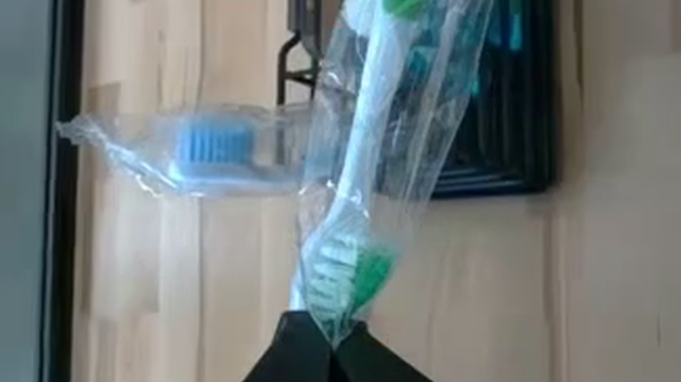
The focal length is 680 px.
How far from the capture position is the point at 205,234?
1.521ft

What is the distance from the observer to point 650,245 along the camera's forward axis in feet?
1.068

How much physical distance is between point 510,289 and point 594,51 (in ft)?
0.406

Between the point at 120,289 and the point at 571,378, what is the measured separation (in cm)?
32.5

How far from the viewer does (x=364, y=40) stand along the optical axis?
12.3cm

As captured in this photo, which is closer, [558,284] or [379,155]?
[379,155]

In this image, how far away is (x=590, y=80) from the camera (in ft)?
1.144

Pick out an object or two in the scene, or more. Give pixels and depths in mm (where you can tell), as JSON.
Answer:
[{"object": "green wrapped toothbrush", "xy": [391, 76], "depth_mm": 120}, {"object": "mesh caddy", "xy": [504, 94]}]

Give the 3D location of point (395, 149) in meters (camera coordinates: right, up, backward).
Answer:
(0.009, 0.007, -0.119)

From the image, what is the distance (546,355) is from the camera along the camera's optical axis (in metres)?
0.340

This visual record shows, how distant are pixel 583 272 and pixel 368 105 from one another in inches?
9.85

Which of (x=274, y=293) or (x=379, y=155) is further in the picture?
(x=274, y=293)

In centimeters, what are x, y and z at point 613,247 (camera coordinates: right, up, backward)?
(12.7, -2.7, -33.3)

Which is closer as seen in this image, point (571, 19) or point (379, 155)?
point (379, 155)

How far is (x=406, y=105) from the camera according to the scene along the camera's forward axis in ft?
0.395

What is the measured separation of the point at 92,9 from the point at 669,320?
19.12 inches

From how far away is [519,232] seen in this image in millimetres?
355

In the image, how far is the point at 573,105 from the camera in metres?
0.351
